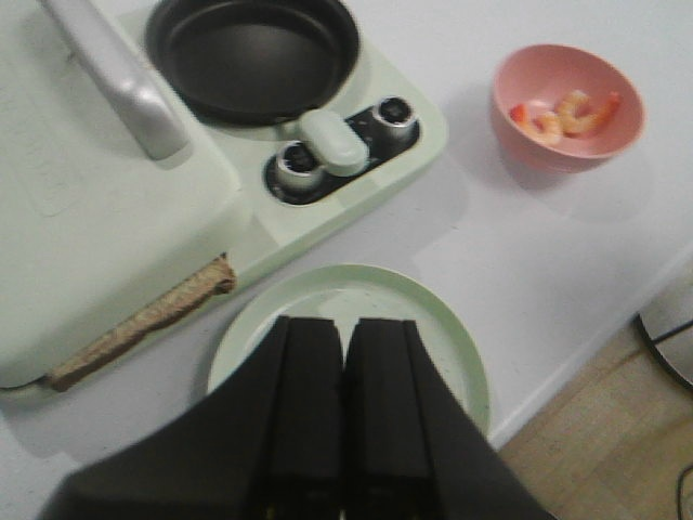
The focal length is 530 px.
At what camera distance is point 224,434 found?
73mm

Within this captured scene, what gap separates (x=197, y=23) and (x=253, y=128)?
12.5cm

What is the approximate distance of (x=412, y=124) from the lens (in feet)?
1.314

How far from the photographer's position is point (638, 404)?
120.7 cm

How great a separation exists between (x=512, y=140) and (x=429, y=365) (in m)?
0.386

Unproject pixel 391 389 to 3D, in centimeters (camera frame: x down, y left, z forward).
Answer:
(2.6, -0.7, 8.8)

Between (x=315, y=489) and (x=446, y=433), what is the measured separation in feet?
0.067

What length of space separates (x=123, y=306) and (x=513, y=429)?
0.268 metres

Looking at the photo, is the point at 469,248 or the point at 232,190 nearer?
the point at 232,190

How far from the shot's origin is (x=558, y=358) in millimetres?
401

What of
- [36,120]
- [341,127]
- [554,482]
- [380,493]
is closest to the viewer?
[380,493]

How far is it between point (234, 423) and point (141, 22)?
446 mm

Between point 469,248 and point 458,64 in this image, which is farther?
point 458,64

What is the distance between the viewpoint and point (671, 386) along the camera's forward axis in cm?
124.0

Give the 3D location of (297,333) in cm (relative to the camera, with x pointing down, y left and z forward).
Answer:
(2.0, 1.0, 10.8)

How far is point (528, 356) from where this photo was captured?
398 mm

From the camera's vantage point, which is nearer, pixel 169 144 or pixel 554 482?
pixel 169 144

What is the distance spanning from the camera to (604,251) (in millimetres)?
456

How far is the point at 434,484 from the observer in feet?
0.223

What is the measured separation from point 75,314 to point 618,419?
4.045ft

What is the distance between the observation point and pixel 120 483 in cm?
6.2

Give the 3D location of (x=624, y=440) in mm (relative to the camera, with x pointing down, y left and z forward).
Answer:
(443, -600, 1161)

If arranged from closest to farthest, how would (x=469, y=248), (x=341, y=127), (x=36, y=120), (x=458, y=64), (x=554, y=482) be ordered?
(x=36, y=120), (x=341, y=127), (x=469, y=248), (x=458, y=64), (x=554, y=482)
